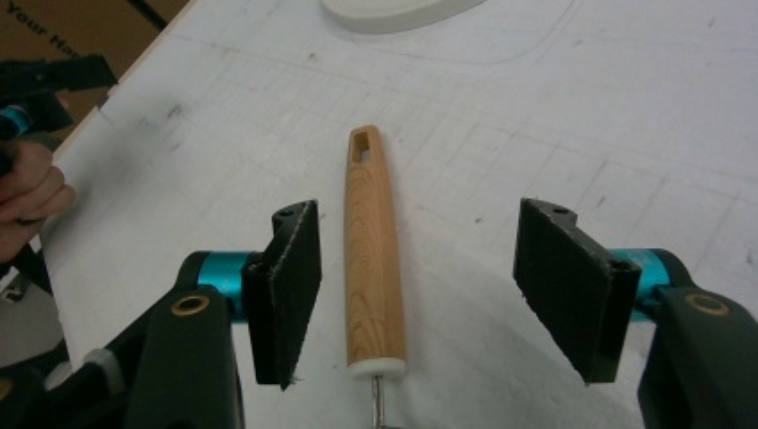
* **the wooden handle width, estimated (millimeters):** 21
* **the wooden handle depth estimate (millimeters):** 154
